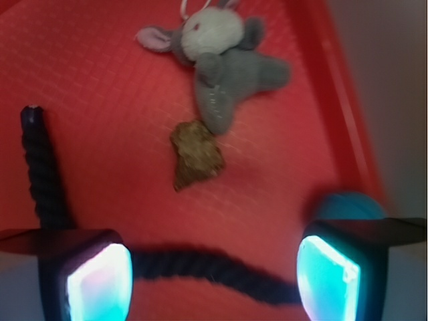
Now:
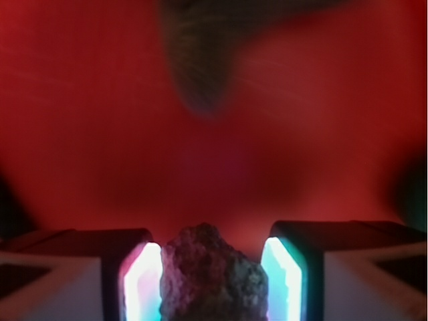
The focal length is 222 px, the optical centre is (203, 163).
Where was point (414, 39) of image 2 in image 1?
[326, 119]
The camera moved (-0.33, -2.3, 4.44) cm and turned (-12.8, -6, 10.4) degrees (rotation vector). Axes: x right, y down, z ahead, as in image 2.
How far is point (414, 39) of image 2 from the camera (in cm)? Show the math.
Match in image 1: (326, 119)
Lens distortion: too large to triangulate
Estimated depth: about 8.2 cm
